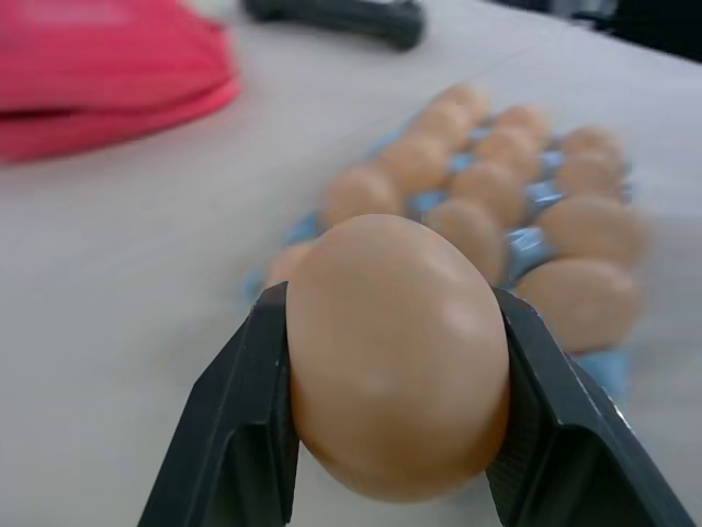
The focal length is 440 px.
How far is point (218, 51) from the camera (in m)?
0.367
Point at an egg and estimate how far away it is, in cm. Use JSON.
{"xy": [395, 356], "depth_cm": 6.3}
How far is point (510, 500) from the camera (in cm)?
6.6
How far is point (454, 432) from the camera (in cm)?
6.2
